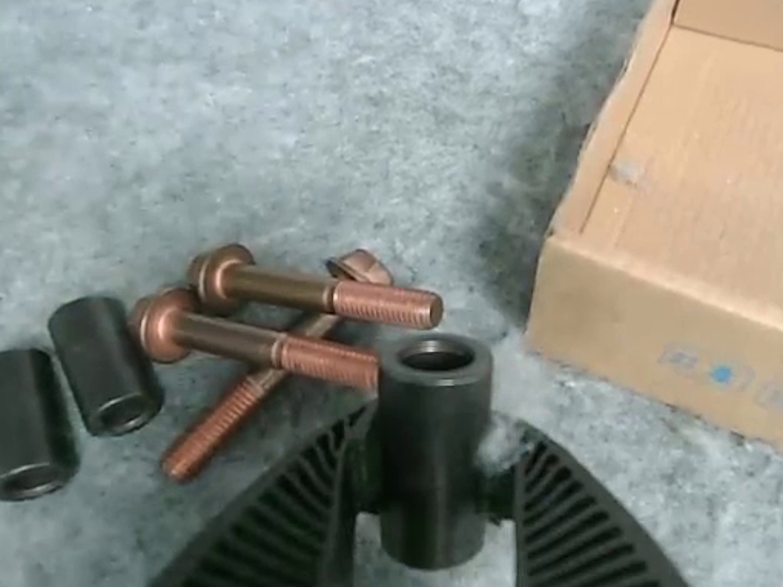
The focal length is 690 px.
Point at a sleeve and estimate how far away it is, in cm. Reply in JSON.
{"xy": [432, 423], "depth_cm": 11.2}
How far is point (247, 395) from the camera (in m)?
0.176
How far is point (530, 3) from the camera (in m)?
0.266
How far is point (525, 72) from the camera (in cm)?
24.6
